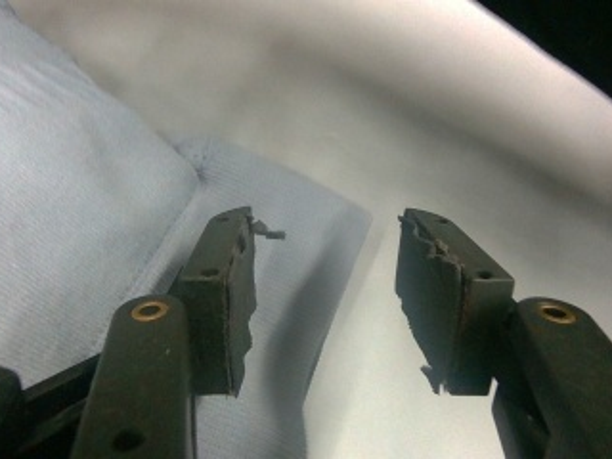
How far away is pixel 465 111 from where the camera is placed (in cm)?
20.6

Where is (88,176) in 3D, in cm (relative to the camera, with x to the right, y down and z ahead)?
(-7.5, -1.8, 13.9)

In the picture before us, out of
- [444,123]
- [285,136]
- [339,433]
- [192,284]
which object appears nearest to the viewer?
[192,284]

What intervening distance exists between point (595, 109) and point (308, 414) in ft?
0.71

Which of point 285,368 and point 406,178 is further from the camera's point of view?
point 406,178

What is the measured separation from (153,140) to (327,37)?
0.351 ft

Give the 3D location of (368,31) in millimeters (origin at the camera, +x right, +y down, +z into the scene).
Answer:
(32, -103, 216)

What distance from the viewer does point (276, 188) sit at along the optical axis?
16.5 cm

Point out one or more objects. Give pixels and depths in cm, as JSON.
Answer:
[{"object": "garment", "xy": [0, 192], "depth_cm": 12.5}]

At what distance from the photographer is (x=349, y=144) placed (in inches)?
7.18

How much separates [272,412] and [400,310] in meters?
0.06

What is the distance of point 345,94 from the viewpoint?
0.20 meters

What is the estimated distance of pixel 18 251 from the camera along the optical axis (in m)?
0.12

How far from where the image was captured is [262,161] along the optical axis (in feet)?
0.56

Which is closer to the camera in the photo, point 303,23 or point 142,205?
point 142,205

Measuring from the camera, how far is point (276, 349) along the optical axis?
5.25 inches

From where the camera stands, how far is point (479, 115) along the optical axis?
206 millimetres

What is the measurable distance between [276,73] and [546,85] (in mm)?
147
